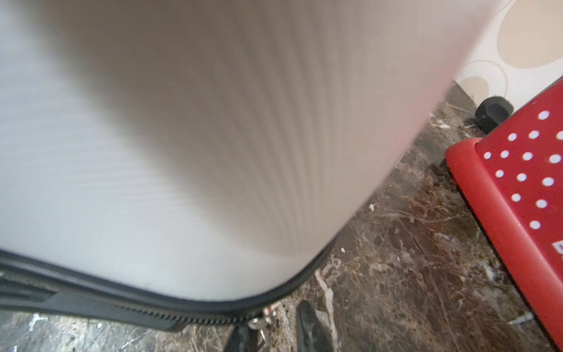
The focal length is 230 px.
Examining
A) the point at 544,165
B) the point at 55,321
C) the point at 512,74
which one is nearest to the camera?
the point at 55,321

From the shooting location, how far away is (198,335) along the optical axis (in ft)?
0.513

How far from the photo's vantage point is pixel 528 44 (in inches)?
13.16

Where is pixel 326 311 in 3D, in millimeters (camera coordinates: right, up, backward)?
(35, -99, -177)

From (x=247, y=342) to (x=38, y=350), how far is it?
167mm

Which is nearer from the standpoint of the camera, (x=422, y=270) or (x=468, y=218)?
(x=422, y=270)

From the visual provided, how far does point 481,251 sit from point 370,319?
0.453 feet

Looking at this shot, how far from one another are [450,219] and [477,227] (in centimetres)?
2.8

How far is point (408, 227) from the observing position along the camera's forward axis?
0.747ft

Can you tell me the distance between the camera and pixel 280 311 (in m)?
0.172

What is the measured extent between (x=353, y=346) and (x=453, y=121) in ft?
1.028

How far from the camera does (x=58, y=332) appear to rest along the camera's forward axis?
5.73 inches

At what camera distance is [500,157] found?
0.218 meters

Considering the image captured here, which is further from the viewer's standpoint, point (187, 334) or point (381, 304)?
point (381, 304)

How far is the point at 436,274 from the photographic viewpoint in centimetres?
20.6

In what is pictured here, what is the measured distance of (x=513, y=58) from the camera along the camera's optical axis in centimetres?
35.1

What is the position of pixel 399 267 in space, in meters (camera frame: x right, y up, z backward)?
(0.106, -0.077, -0.204)
